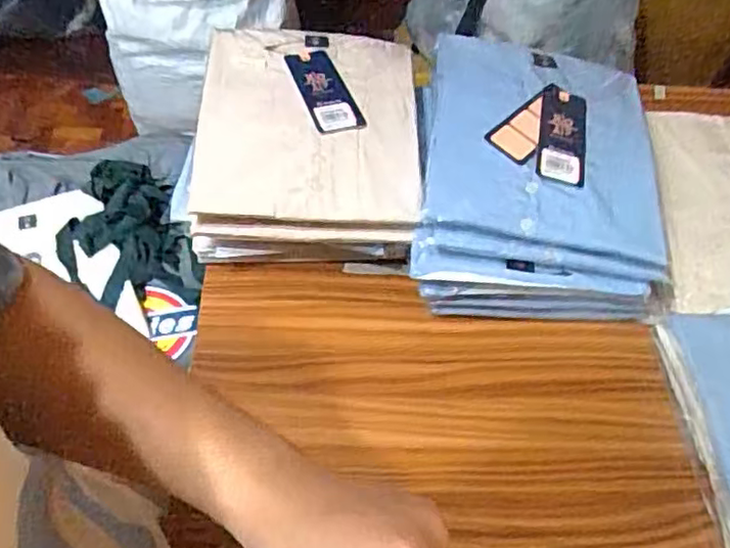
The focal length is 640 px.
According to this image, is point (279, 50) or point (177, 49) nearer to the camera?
point (279, 50)

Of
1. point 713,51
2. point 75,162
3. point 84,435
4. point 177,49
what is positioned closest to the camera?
point 84,435

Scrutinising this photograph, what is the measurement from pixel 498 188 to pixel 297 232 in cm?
18.3

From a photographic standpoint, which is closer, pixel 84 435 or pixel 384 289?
pixel 84 435

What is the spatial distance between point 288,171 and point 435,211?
138 mm

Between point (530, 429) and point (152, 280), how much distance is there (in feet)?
1.970

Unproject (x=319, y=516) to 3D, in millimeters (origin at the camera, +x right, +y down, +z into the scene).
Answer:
(-21, 113, 297)

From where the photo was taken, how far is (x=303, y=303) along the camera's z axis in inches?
24.53

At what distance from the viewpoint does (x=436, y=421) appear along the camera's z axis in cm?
57.0

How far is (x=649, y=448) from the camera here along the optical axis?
56.8 cm

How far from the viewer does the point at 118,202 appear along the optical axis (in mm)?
925

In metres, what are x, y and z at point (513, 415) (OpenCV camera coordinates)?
(0.135, 0.128, 0.578)

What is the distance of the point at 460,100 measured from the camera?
23.36 inches

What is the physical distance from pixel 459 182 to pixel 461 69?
6.09 inches

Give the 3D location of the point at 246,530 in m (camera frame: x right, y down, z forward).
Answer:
(-0.059, 0.127, 0.316)

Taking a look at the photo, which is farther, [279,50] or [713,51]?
[713,51]

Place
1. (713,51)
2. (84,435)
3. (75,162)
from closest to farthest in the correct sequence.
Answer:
1. (84,435)
2. (75,162)
3. (713,51)

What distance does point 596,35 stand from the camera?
1.360 m

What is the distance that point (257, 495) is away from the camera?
0.316 meters

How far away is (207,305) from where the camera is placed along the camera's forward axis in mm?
613

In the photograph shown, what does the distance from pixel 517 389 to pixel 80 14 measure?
5.553 ft

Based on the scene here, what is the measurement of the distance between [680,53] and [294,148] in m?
1.413

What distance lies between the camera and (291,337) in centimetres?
60.5
